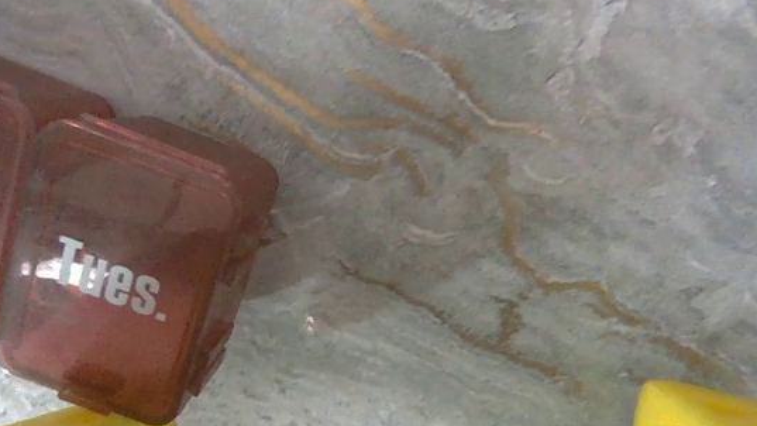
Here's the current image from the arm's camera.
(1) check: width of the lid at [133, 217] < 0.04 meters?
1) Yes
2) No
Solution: 1) Yes
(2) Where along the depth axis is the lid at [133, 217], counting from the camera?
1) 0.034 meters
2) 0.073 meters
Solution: 2) 0.073 meters
